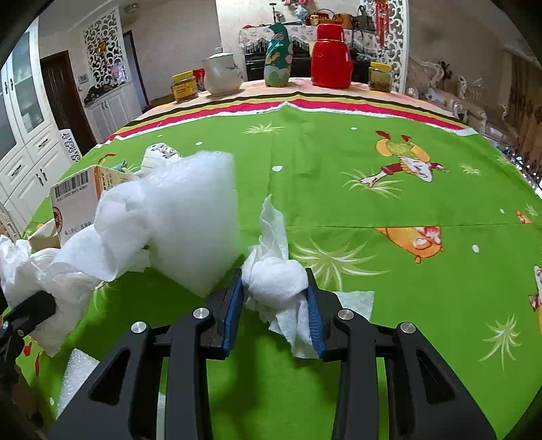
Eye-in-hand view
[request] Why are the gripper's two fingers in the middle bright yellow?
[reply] They aren't yellow; they're black and dark blue.
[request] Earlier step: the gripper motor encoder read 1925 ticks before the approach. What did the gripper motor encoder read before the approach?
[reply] 1925 ticks
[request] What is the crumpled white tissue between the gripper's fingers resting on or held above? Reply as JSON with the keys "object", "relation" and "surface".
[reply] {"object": "crumpled white tissue", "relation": "above", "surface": "green tablecloth"}
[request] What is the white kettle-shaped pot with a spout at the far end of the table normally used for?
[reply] It is normally used for holding and pouring hot drinks or water.
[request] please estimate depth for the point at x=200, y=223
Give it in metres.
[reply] 0.10 meters
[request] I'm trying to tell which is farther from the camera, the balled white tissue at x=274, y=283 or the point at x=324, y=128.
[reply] the point at x=324, y=128
